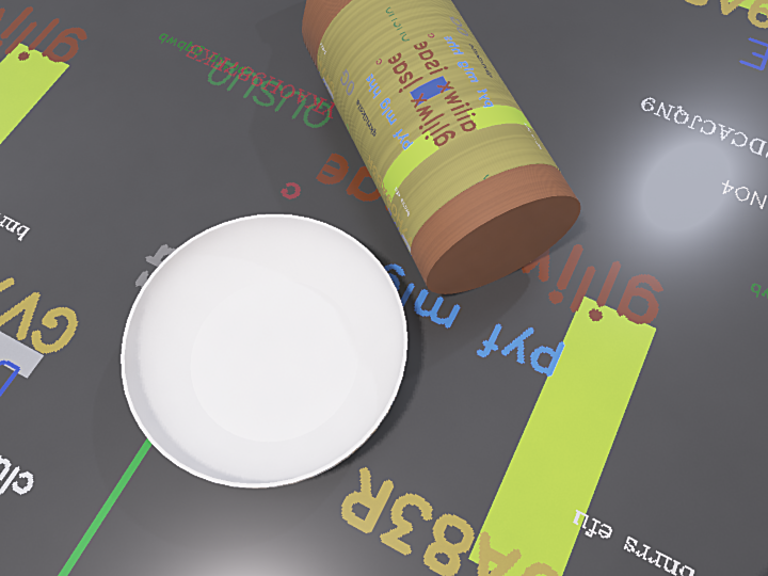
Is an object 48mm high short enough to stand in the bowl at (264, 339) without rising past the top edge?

No

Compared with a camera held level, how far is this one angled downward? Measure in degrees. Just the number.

67

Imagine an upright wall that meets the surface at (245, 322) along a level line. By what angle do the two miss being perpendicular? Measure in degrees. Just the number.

0

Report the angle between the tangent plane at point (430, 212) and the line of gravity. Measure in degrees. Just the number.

40

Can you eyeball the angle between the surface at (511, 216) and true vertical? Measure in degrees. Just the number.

0

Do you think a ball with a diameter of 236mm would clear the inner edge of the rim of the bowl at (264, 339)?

No

